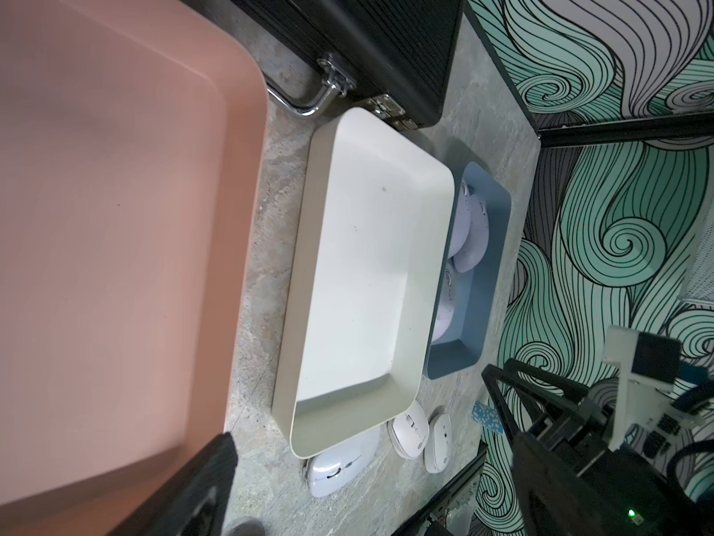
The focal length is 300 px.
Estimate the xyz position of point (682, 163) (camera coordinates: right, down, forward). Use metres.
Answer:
(0.623, -0.188, 0.543)

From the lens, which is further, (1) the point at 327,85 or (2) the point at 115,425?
(1) the point at 327,85

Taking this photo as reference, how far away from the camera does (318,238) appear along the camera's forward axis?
0.23 meters

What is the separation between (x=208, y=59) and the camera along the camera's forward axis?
178 millimetres

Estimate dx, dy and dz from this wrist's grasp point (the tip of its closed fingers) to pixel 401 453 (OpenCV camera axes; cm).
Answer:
(5.8, 19.1, 32.0)

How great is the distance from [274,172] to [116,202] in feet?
0.33

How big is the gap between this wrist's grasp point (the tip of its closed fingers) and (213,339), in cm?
14.8

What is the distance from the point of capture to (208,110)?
19.7cm

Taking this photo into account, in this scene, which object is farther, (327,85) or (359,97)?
(359,97)

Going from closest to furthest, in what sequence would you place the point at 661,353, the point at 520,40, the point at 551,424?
the point at 661,353 < the point at 551,424 < the point at 520,40

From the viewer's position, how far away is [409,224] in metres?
0.36

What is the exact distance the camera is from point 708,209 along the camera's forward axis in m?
0.49

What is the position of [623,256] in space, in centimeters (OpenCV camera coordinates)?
(55.7, -2.3, 59.6)

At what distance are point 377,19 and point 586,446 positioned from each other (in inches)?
12.96

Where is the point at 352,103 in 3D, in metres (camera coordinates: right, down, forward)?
(-0.003, -0.130, 0.259)

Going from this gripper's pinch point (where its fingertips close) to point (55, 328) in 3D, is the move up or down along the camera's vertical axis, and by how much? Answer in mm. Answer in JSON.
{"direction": "up", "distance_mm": 23}

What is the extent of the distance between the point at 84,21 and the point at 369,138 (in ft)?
0.61

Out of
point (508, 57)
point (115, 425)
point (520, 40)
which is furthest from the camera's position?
point (508, 57)

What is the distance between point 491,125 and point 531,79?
166mm

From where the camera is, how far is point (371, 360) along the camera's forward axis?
353mm

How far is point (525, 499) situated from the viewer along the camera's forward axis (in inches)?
3.19

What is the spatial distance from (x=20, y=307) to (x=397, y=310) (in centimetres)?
30.8

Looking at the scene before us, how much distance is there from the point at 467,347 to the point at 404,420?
0.18m

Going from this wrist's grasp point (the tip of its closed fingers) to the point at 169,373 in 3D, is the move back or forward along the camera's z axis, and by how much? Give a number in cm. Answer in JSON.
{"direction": "forward", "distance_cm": 11.2}

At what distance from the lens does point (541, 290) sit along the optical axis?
0.69 m

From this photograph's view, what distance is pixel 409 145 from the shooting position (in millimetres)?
279

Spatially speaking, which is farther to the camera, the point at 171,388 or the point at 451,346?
the point at 451,346
